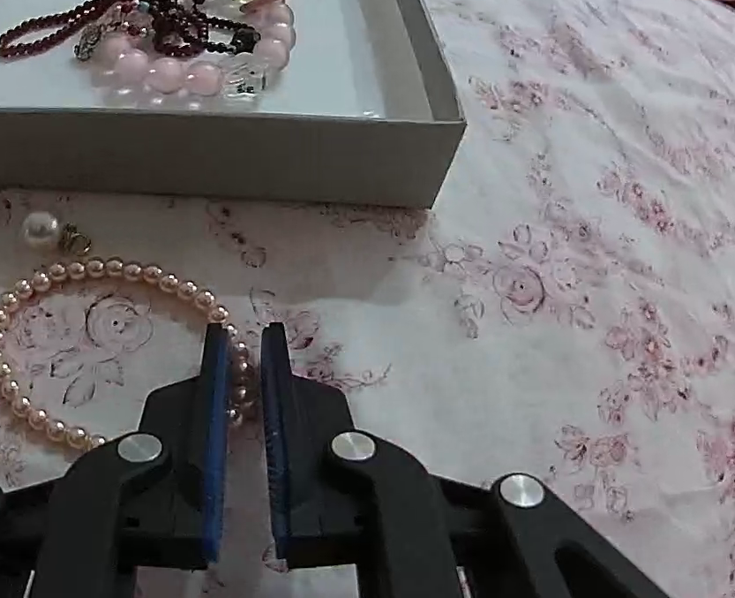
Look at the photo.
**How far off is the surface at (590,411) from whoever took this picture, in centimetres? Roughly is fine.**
14 cm

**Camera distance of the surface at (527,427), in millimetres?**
136 mm

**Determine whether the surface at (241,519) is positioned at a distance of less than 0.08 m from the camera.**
no

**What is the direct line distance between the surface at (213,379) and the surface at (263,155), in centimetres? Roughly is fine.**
6 cm

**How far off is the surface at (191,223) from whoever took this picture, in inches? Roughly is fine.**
6 in

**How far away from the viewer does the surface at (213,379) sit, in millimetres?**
98 mm

